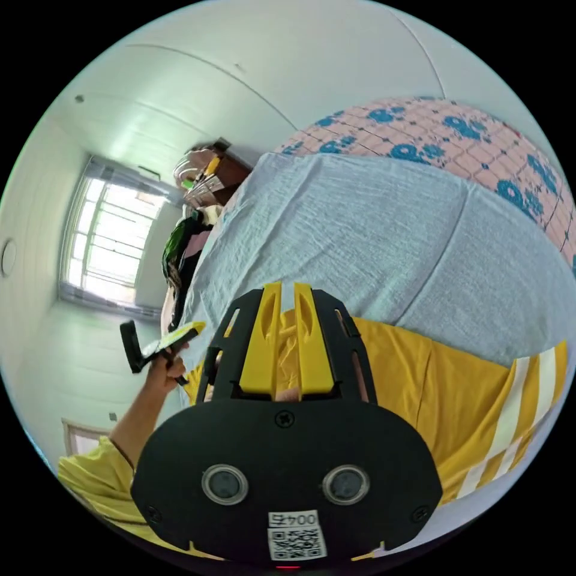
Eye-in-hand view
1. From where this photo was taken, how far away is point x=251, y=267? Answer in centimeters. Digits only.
37.5
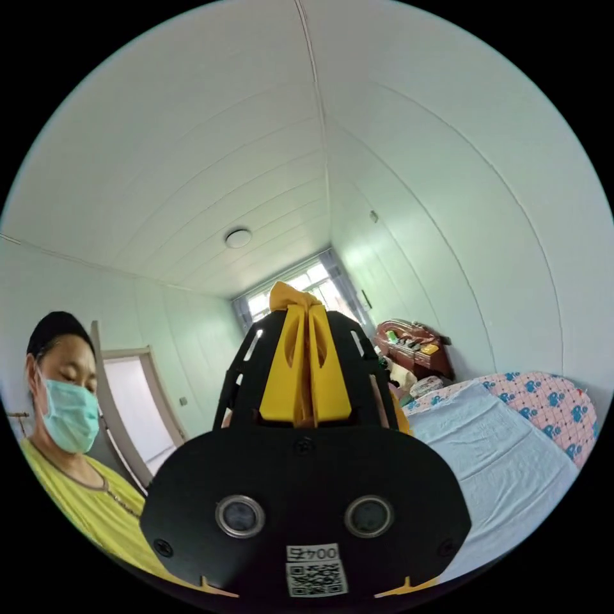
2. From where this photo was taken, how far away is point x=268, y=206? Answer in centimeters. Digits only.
214.9
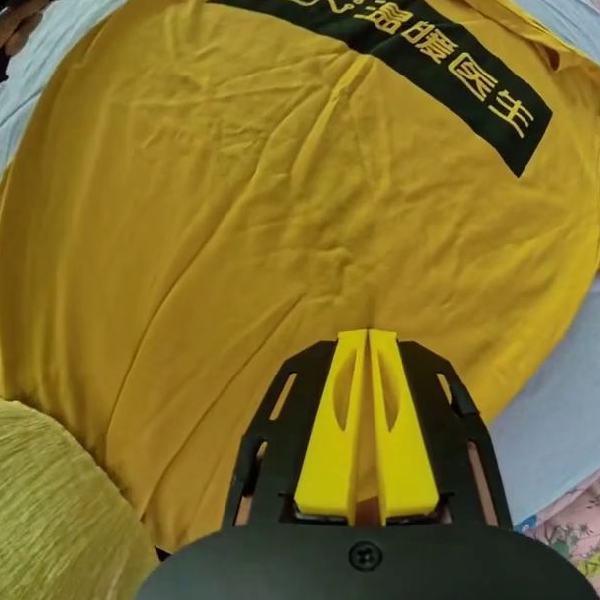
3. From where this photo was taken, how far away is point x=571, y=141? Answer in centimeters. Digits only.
17.0
